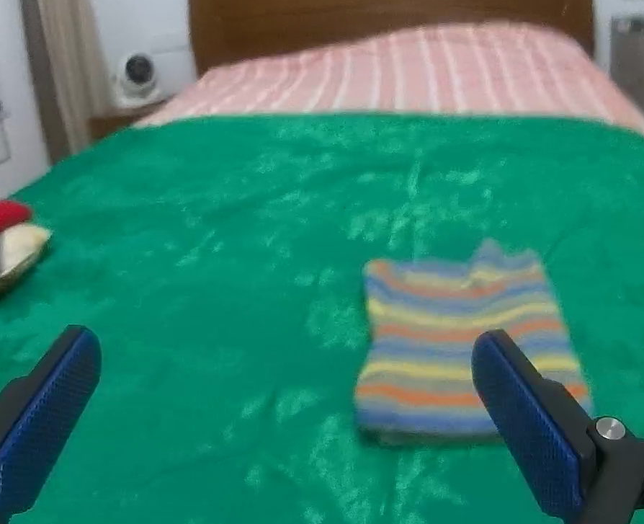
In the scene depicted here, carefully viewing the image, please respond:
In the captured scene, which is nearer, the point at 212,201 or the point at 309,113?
the point at 212,201

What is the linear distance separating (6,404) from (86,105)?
2.46m

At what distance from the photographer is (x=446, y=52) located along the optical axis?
141.2cm

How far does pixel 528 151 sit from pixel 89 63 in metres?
2.21

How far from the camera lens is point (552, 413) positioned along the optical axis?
76mm

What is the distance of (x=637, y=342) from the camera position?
0.38m

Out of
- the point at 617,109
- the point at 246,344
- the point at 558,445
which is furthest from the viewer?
the point at 617,109

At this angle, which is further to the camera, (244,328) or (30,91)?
(30,91)

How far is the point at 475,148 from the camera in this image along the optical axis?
2.925ft

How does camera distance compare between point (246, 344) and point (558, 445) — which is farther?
point (246, 344)

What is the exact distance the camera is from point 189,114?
1320mm

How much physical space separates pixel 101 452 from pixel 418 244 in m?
0.45

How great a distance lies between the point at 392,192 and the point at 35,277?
58.2cm

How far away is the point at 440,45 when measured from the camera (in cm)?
143.4

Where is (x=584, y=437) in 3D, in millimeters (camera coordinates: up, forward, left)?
(-35, 69, -50)

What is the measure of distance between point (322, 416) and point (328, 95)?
4.087ft

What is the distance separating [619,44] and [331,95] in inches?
56.73

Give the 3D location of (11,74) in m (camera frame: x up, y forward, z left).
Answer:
(0.900, 1.683, 1.563)

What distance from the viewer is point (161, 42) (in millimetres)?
1946

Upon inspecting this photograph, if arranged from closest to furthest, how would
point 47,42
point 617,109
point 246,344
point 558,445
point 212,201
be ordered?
point 558,445 → point 246,344 → point 212,201 → point 617,109 → point 47,42

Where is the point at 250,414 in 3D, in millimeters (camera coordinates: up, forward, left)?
(-133, 367, 60)

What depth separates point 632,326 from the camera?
0.40 m

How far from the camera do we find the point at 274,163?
880mm
